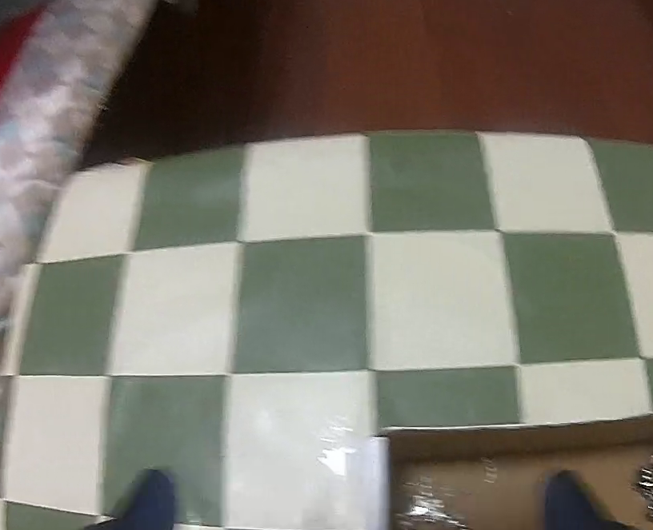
How far does the camera sit from the point at column 145, row 520?
Answer:
The depth is 0.09 metres.
Which is the closer of the two, the point at column 449, row 107 or the point at column 232, row 217?
Answer:
The nearer one is the point at column 232, row 217.
depth of the point at column 345, row 201
Answer:
I'd say 0.30 metres.
